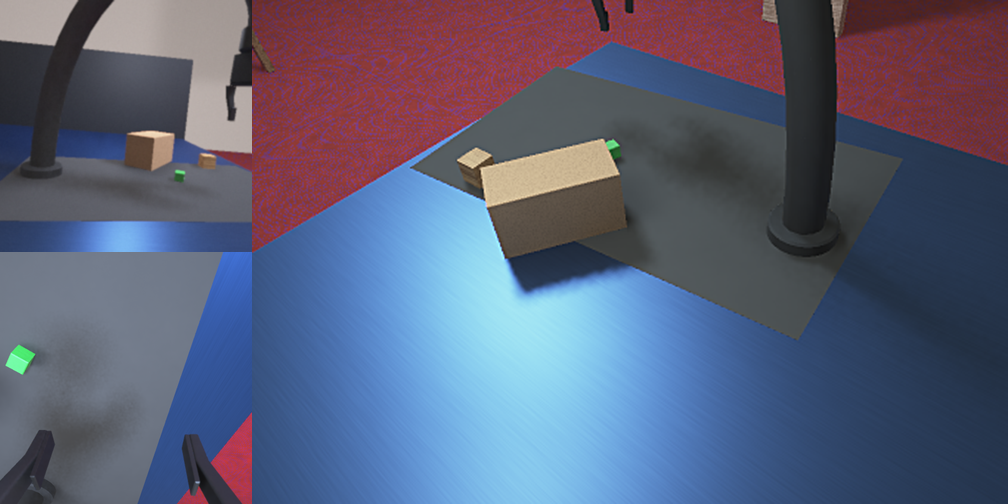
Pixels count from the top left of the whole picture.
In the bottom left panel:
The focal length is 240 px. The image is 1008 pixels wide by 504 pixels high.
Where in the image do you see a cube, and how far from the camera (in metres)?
(20, 359), 0.272 metres

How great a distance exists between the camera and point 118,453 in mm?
393

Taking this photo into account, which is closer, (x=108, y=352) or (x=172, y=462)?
(x=108, y=352)

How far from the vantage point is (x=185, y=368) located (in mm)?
284

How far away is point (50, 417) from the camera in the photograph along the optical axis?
0.358 m

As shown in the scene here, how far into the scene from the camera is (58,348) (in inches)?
11.18

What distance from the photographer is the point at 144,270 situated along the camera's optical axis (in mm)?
224

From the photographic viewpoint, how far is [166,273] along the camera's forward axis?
224 mm

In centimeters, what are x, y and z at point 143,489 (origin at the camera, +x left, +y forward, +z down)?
(-3.3, 45.3, 21.1)

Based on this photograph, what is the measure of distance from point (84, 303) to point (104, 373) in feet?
0.293

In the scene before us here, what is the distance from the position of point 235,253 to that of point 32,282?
0.193 metres

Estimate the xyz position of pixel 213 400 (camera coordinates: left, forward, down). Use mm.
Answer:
(-113, 308, 28)

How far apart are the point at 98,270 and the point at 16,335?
0.412ft

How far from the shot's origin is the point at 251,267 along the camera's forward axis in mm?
215

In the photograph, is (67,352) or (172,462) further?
(172,462)

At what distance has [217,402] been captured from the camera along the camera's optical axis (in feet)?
1.018

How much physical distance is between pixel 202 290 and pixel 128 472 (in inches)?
12.80
